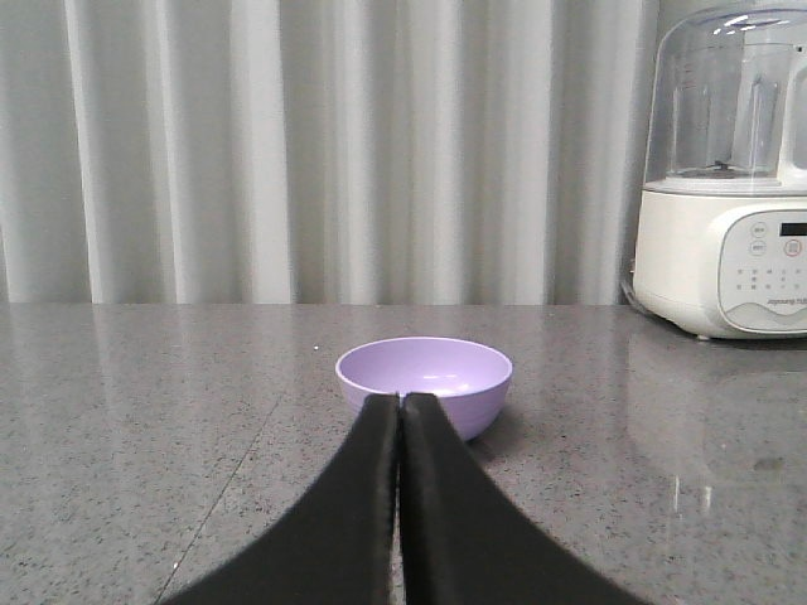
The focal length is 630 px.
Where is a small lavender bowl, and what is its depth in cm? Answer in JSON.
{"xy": [467, 372], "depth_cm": 51.8}
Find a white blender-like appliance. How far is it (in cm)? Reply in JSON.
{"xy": [721, 238], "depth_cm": 65.4}
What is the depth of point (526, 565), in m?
0.066
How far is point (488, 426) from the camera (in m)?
0.496
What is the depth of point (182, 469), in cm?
43.7
